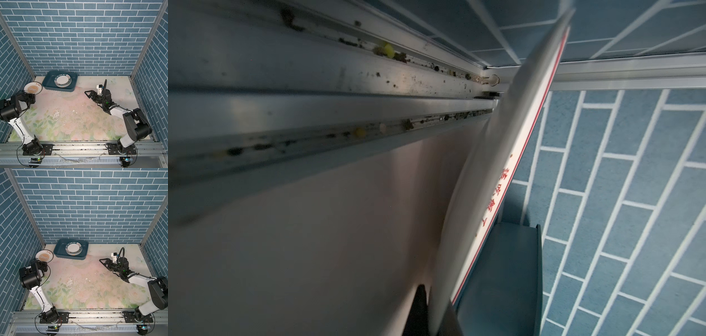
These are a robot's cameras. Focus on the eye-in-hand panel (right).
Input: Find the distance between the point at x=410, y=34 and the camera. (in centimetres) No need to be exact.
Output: 14 cm
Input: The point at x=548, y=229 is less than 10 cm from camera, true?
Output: Nope
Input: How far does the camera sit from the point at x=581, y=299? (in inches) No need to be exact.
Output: 14 in
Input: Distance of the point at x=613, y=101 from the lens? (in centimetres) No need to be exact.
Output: 26 cm
